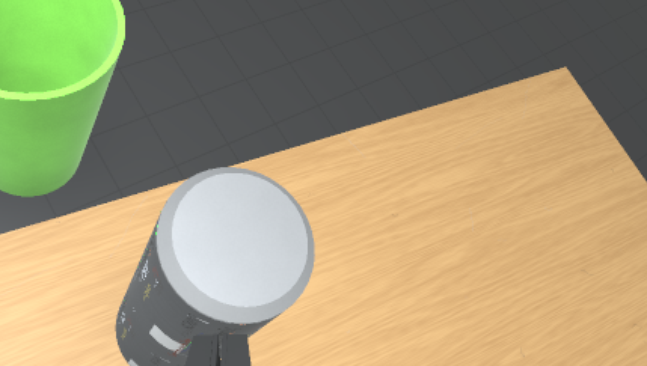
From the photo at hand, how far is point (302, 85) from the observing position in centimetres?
40.7

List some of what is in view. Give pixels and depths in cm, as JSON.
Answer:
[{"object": "cup", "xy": [21, 47], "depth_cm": 28.2}, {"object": "can", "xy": [213, 268], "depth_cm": 19.0}]

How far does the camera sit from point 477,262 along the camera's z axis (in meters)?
0.400

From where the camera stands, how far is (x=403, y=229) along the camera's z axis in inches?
15.31

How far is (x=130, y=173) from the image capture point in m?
0.335

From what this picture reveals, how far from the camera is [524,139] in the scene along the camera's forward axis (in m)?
0.463

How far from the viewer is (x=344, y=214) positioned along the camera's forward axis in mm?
377

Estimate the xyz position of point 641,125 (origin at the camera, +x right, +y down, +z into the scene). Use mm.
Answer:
(250, -47, 520)

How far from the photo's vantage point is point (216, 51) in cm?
39.2

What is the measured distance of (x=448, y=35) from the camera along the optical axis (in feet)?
1.579

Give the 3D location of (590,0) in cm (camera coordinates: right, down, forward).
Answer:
(23.5, -16.3, 57.1)
